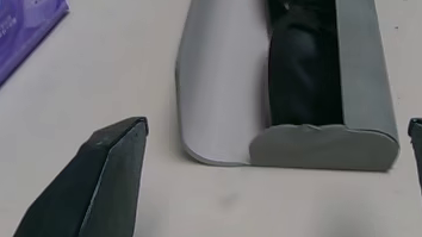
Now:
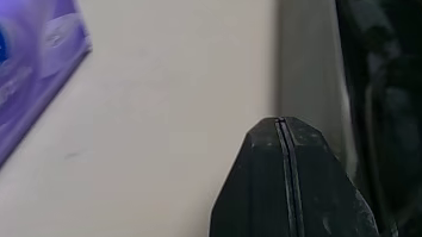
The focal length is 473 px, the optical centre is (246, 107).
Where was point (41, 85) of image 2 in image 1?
[25, 33]
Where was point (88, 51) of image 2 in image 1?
[67, 13]
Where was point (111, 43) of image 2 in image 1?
[86, 6]
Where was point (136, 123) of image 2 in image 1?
[100, 64]
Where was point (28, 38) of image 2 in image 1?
out of view
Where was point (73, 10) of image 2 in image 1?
out of view
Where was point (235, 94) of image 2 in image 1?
hidden
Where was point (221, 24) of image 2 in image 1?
out of view
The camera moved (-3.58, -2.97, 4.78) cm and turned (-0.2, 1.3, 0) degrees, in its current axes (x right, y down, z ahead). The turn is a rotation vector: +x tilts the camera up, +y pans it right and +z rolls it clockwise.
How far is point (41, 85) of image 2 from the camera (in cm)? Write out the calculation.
Match in image 1: (25, 33)
Lens distortion: small
With the camera's turn undone = (25, 33) rotated by (0.2, -1.3, 0) degrees = (12, 30)
Disparity in y = 30 − 85 = -55 px
Pixels from centre = 30 − 107 = -77 px
Depth = (focal length × move down − pixels from centre × move ahead) / disparity = (473 × (-2.97) − (-77) × 4.78) / (-55) = (-1404.81 − (-368.06)) / (-55) = -1036.75 / (-55) = 18.9 cm
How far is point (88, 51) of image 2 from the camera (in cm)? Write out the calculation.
Match in image 1: (67, 13)
Lens distortion: small
With the camera's turn undone = (67, 13) rotated by (0.2, -1.3, 0) degrees = (54, 10)
Disparity in y = 10 − 51 = -41 px
Pixels from centre = 10 − 107 = -97 px
Depth = (focal length × move down − pixels from centre × move ahead) / disparity = (473 × (-2.97) − (-97) × 4.78) / (-41) = (-1404.81 − (-463.66)) / (-41) = -941.15 / (-41) = 23.0 cm
